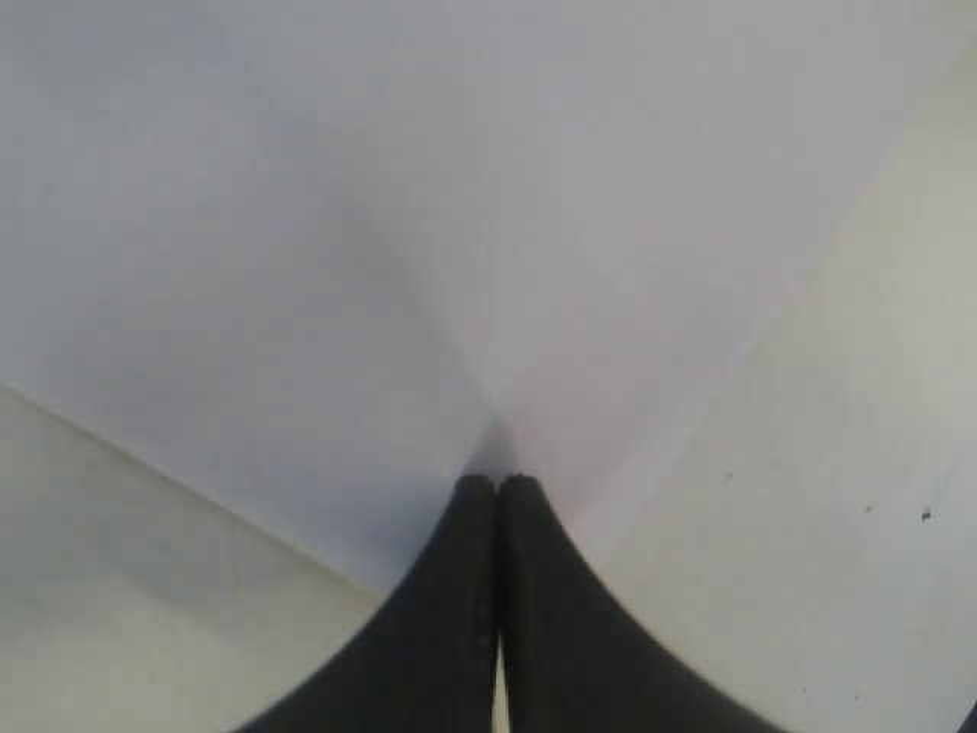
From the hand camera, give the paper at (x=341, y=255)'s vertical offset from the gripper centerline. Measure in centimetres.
4.5 cm up
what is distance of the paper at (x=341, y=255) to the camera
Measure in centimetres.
10.4 cm
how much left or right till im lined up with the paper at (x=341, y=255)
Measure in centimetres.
2.2 cm left
